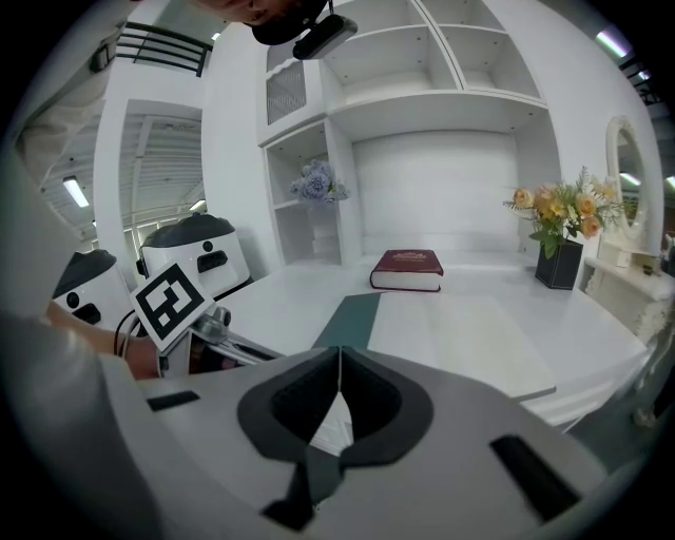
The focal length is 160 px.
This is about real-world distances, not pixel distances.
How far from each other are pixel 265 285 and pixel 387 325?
398mm

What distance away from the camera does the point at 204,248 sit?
61.6cm

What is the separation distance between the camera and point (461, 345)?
0.540 ft

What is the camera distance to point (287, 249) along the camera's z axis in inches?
24.87

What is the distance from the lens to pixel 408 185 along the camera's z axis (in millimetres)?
554

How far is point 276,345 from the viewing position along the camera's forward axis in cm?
22.4

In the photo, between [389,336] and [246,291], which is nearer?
[389,336]

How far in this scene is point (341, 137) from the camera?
45.3cm

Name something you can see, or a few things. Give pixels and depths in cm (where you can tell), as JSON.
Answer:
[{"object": "open notebook", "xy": [464, 338], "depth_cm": 17.4}, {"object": "white table", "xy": [270, 302], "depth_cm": 36.8}, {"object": "dark teal band", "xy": [353, 316]}, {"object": "closed maroon book", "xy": [406, 269], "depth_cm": 33.8}]

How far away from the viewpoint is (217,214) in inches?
42.77

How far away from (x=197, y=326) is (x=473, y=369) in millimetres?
294

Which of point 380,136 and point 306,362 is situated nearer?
point 306,362

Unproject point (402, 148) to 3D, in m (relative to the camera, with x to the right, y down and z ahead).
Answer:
(0.247, -0.488, 0.509)

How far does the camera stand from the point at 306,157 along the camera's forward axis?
2.071 feet

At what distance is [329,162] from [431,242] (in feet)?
1.575

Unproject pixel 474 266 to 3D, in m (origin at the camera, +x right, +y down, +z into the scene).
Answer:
(0.396, -0.018, 0.387)

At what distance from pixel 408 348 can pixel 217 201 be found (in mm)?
1516

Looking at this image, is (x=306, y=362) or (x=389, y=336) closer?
(x=306, y=362)
